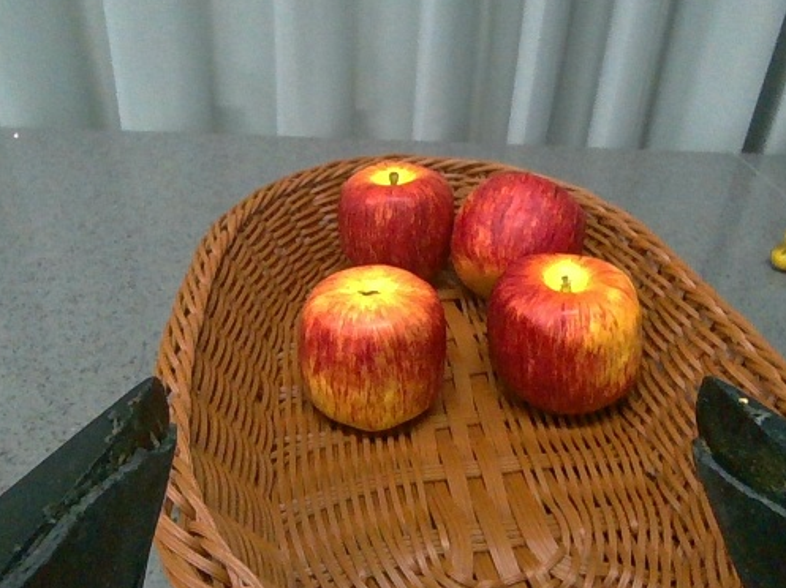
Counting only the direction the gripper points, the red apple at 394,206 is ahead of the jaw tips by 9.0 in.
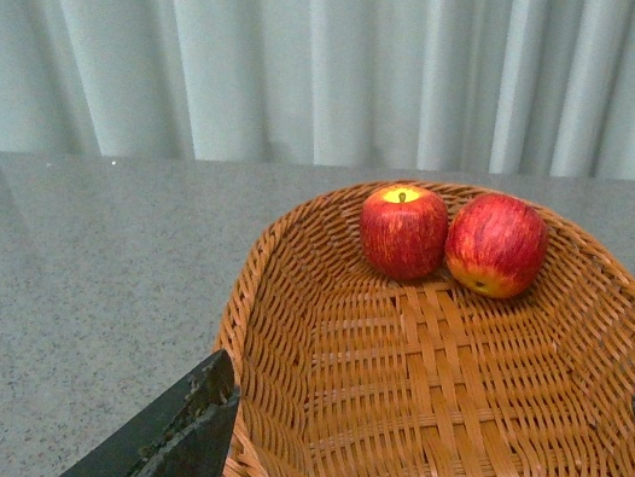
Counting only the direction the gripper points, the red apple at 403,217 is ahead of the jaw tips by 9.0 in.
